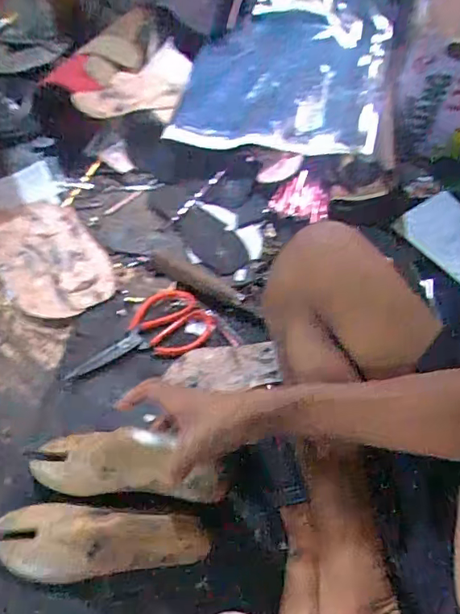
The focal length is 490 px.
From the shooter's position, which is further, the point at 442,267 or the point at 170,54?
the point at 170,54

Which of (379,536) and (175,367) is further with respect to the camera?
(175,367)

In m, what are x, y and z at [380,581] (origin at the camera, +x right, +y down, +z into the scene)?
(0.141, 0.257, 0.442)

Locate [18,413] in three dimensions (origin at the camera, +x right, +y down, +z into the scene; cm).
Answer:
(-28.6, 14.4, 63.7)

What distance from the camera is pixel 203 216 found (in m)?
0.845

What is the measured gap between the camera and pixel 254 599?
490 millimetres

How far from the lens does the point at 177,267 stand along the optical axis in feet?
2.527

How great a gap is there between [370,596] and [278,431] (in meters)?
0.176

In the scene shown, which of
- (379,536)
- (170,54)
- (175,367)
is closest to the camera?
(379,536)

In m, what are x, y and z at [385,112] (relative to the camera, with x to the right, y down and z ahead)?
(0.254, -0.315, 0.866)

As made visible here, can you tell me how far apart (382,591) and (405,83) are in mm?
772

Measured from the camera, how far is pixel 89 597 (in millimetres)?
492

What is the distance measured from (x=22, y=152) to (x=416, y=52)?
70.0 cm

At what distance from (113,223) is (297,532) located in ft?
1.909

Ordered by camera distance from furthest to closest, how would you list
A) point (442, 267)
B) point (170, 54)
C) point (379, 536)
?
point (170, 54)
point (442, 267)
point (379, 536)

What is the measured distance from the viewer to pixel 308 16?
3.445 feet

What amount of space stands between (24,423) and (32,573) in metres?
0.201

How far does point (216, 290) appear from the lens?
759 mm

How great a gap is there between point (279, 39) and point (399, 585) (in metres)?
0.954

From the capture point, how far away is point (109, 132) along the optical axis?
3.016 feet

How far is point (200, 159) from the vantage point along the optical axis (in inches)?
34.47

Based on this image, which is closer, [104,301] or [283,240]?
[104,301]

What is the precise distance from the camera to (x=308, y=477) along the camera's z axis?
493 millimetres
